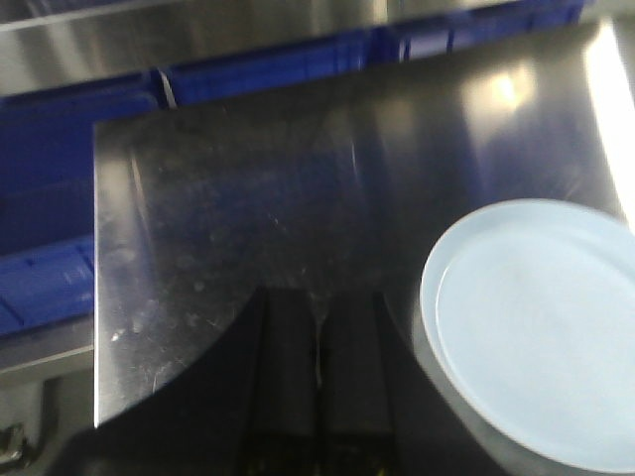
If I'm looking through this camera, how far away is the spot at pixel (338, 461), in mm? roughly 72 millimetres
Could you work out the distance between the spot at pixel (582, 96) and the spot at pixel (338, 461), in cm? roughly 52.5 centimetres
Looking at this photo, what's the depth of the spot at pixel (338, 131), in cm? roughly 47.5 centimetres
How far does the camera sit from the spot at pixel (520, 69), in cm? roughly 52.8 centimetres
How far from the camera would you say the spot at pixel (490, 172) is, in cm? roughly 43.3 centimetres
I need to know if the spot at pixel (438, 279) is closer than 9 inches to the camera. no
